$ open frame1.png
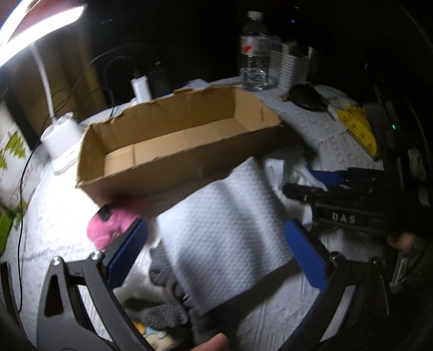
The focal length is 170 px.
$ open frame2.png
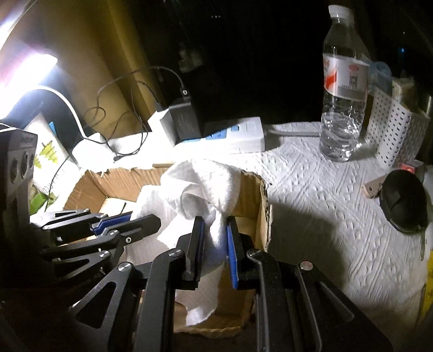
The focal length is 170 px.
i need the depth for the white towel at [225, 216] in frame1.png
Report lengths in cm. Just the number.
13.6

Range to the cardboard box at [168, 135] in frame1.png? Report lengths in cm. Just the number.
27.4

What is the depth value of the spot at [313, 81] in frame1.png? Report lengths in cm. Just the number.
42.7

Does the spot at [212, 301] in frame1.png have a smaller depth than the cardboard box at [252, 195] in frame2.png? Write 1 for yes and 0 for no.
1

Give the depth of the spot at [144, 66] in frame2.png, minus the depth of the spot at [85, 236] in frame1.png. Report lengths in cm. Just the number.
20.2

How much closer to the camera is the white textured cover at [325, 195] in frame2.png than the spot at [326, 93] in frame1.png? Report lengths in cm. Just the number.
19.0

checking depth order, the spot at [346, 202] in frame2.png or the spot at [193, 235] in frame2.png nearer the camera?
spot at [193, 235] in frame2.png

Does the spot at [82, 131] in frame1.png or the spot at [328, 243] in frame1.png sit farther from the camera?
spot at [82, 131] in frame1.png

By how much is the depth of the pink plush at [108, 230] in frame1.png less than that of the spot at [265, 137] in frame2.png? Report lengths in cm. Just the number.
13.7

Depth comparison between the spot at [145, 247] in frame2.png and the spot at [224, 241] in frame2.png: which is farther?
spot at [145, 247] in frame2.png

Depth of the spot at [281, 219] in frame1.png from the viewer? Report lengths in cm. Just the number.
13.6

